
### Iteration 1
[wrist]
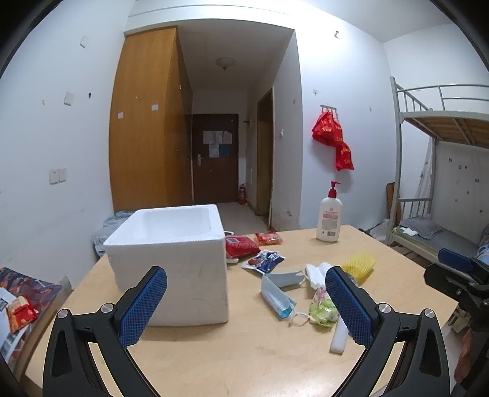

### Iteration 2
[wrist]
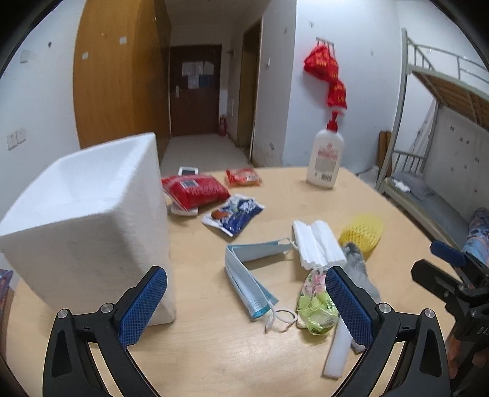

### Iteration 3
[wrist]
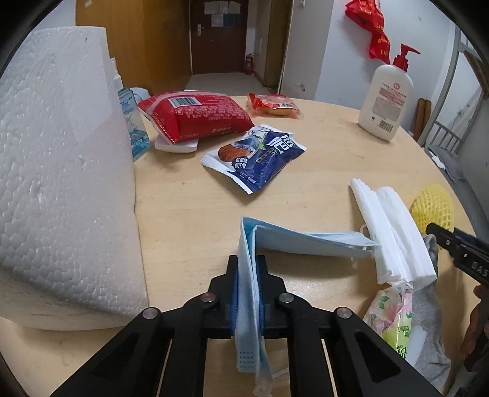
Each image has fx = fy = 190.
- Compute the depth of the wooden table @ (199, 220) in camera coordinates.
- about 150 mm
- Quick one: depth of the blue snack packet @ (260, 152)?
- about 177 mm
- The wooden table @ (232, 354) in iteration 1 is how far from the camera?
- about 215 mm
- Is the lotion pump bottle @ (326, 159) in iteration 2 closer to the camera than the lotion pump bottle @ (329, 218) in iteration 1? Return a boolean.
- true
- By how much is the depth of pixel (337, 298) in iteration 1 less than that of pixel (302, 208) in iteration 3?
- 75 mm
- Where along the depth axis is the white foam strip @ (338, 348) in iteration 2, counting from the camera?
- about 152 mm
